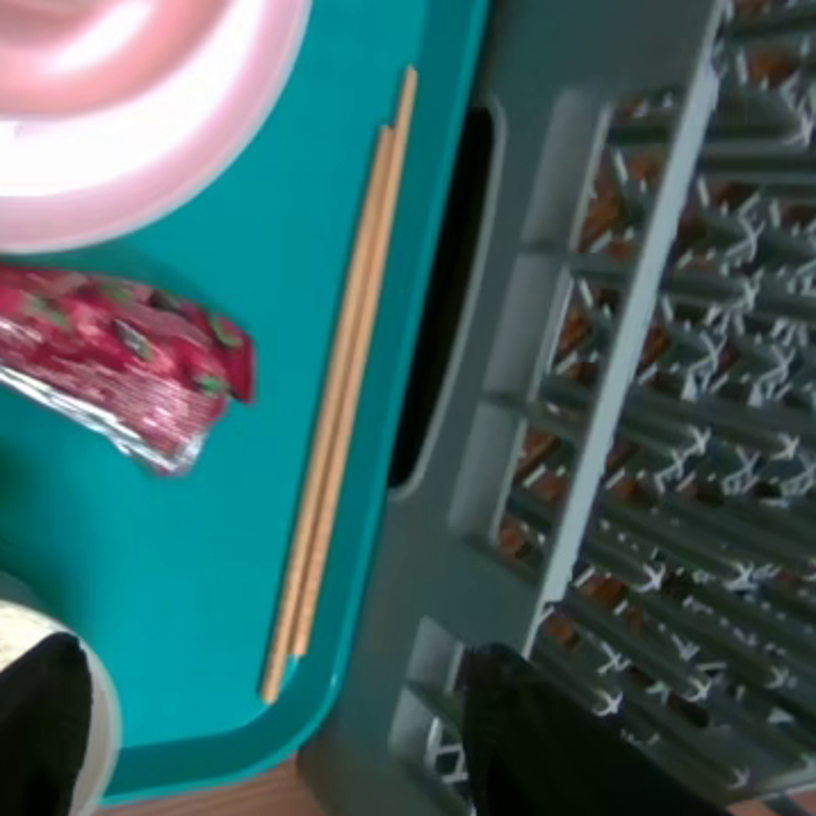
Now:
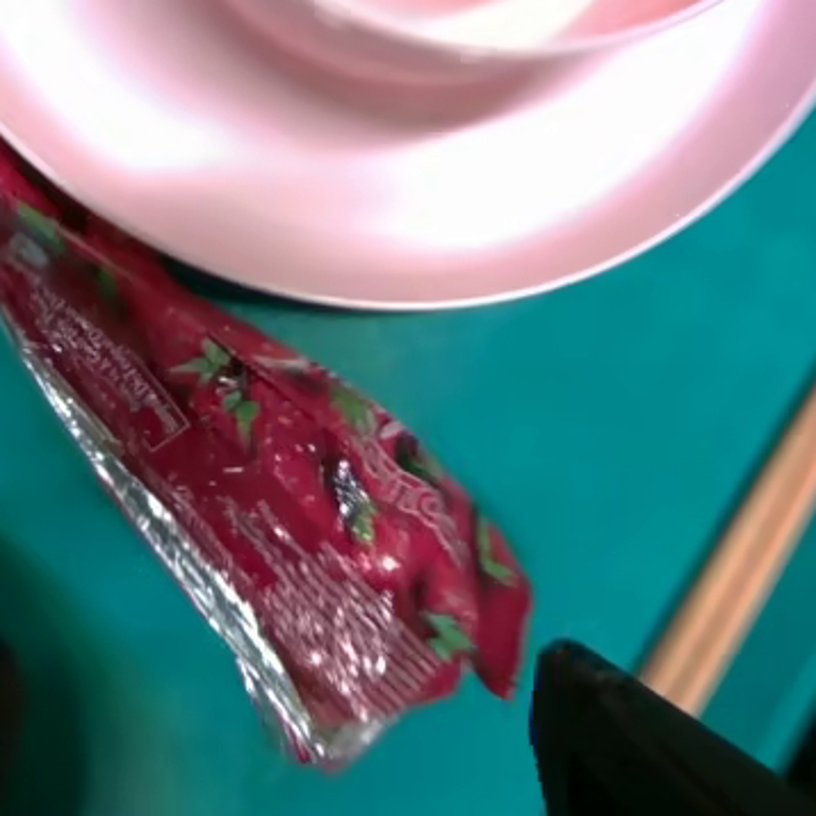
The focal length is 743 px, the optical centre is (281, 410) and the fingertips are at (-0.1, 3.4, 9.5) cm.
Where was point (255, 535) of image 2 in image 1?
[94, 377]
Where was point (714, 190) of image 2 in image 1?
[264, 98]
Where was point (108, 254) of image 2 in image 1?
out of view
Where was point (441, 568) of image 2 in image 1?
[195, 354]
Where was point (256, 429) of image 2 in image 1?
[70, 325]
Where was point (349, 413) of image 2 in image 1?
[115, 297]
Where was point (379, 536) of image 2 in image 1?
[156, 352]
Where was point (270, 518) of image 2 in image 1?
[97, 366]
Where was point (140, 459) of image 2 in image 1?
[17, 363]
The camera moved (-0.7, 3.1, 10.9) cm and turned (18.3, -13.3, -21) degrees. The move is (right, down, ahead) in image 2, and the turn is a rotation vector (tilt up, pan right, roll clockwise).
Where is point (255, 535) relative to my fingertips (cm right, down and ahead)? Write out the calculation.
Same point in image 1: (94, 377)
Lens distortion: too large to triangulate
Depth by eye: about 12.2 cm
Right of the camera = (x - centre x) * depth / focal length = (255 - 281) * 12.2 / 743 = -0.4 cm
Down from the camera = (y - centre y) * depth / focal length = (535 - 410) * 12.2 / 743 = 2.1 cm
From the fingertips = (right, down, depth) - fingertips = (-0.4, 2.1, 12.2) - (-0.1, 3.4, 9.5) = (-0.3, -1.3, 2.7) cm
Between the fingers? no
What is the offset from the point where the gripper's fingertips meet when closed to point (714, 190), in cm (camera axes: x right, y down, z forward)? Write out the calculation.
Same point in image 1: (264, 98)
Lens distortion: small
Corrected for the turn = (264, 98) rotated by (-18.3, 13.3, 21) degrees = (499, 386)
Shift in x = 499 - 714 = -215 px
Pixels from centre = 499 - 281 = 218 px
Depth = (focal length * move right - pixels from centre * move ahead) / shift = (743 * (-0.7) - 218 * 10.9) / (-215) = (-520.1 - 2376.2) / (-215) = -2896.3 / (-215) = 13.5 cm
Right of the camera: about 8.0 cm
Down from the camera: about -4.1 cm
From the fingertips = (right, down, depth) - fingertips = (8.0, -4.1, 13.5) - (-0.1, 3.4, 9.5) = (8.1, -7.5, 4.0) cm
Between the fingers? no
